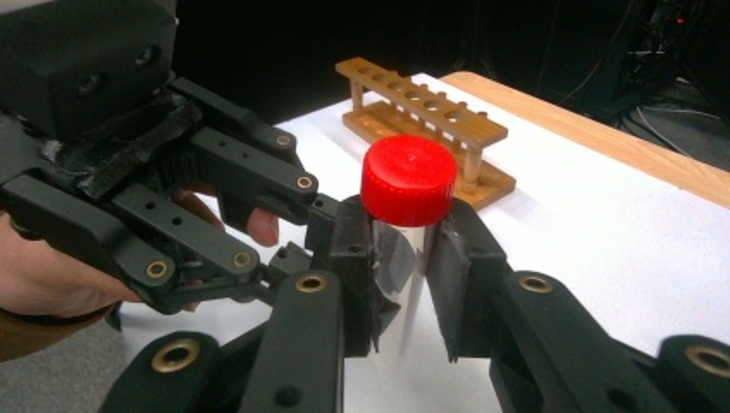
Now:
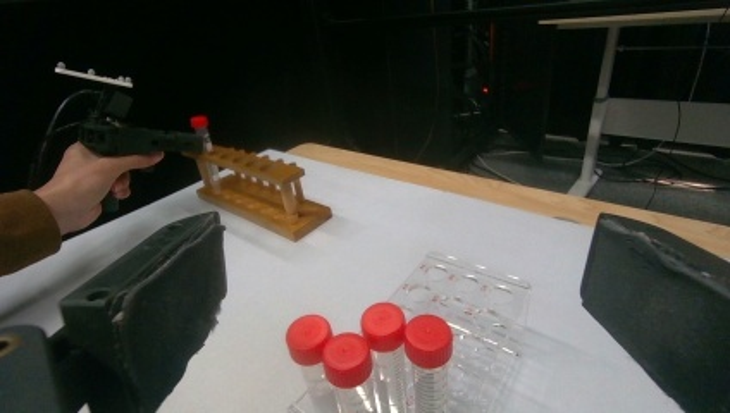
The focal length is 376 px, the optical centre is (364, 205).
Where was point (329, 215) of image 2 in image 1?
[511, 189]
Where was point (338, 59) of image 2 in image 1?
out of view
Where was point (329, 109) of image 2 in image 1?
[474, 23]
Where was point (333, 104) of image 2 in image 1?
[480, 17]
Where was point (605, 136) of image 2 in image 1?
out of view
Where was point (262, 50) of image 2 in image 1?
out of view
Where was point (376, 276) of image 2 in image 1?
[585, 302]
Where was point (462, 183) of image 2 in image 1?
[696, 175]
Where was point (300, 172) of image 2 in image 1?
[502, 134]
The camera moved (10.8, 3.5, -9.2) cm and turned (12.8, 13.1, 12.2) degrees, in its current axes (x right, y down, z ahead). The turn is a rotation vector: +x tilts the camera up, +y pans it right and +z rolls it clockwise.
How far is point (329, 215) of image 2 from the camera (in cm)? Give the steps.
Same point in image 1: (511, 189)
Lens distortion: small
With the camera's turn undone = (511, 189) rotated by (-12.8, -13.1, -12.2) degrees = (422, 251)
Shift in x = 422 − 329 = 93 px
Pixels from centre = 422 − 364 = 58 px
Depth = (focal length × move right − pixels from centre × move ahead) / shift = (376 × 10.8 − 58 × (-9.2)) / 93 = (4060.8 − (-533.6)) / 93 = 4594.4 / 93 = 49.4 cm
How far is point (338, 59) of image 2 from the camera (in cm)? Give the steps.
Same point in image 1: out of view, so can't triangulate
Estimated depth ≈ 164.4 cm
